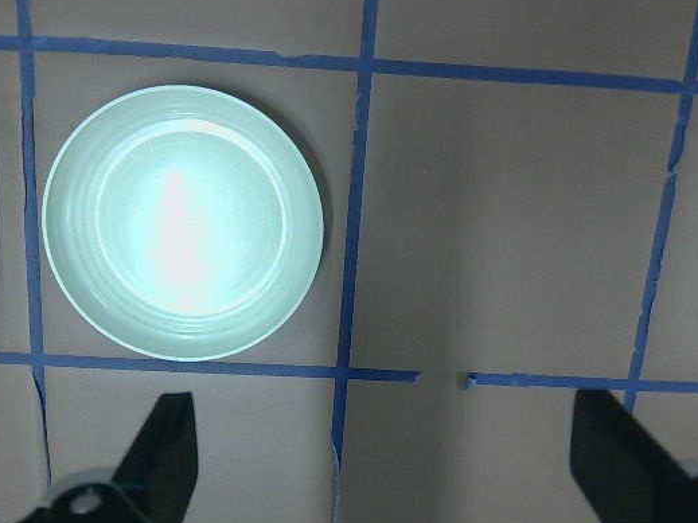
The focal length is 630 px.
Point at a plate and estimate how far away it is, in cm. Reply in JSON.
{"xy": [184, 218], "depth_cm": 46.2}
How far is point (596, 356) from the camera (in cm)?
50.9
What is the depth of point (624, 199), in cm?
47.9
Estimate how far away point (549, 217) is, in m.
0.479
